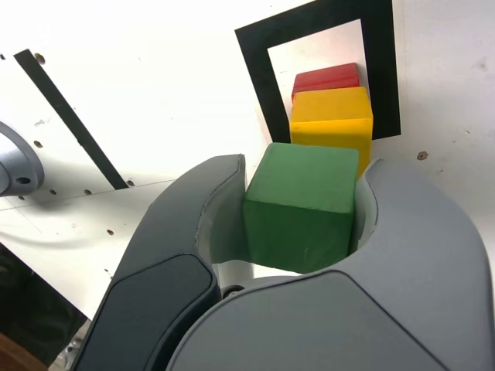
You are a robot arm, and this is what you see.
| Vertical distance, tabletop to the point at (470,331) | 0.19 m. |
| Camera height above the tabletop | 0.22 m. |
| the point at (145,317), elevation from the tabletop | 0.19 m. |
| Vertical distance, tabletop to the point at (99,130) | 0.00 m. |
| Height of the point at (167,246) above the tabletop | 0.17 m. |
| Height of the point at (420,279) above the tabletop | 0.18 m. |
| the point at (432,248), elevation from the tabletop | 0.17 m. |
